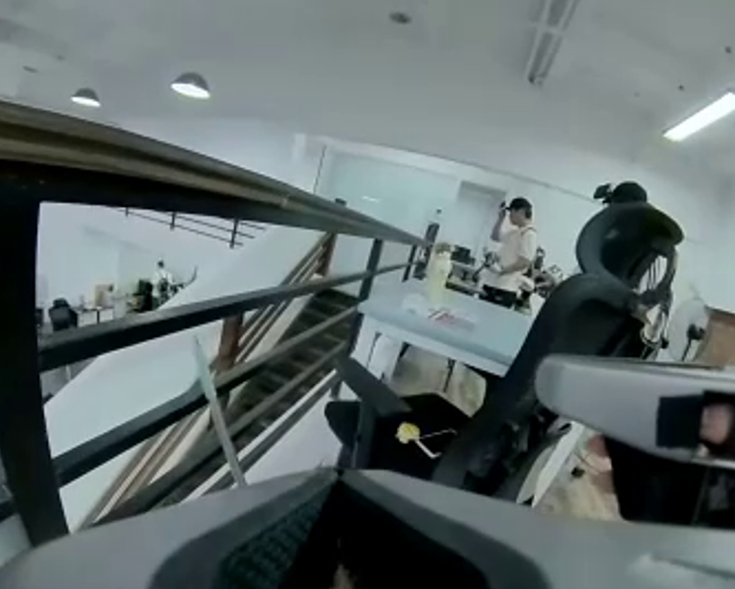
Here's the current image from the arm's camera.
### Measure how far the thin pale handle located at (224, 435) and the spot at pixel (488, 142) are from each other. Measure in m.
~4.40 m

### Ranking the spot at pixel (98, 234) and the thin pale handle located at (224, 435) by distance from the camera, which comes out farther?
The spot at pixel (98, 234)

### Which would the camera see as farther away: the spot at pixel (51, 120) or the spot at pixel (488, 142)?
The spot at pixel (488, 142)

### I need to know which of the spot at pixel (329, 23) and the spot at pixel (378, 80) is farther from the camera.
The spot at pixel (378, 80)

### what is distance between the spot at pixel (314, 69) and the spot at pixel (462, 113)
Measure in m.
~1.95 m

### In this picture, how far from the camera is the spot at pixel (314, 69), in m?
~3.77 m

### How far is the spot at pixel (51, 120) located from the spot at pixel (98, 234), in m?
~6.86 m

